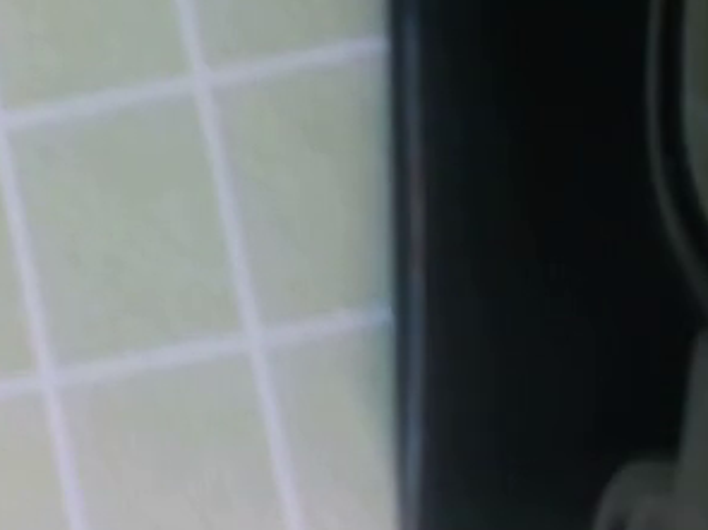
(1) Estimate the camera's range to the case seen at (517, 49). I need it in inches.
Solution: 9.5in
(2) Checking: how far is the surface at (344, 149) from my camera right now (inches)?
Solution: 10.4in
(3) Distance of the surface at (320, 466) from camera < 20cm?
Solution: No
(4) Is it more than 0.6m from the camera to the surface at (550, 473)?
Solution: No
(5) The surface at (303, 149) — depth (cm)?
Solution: 26.4cm
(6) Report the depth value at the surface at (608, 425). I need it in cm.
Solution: 24.2cm
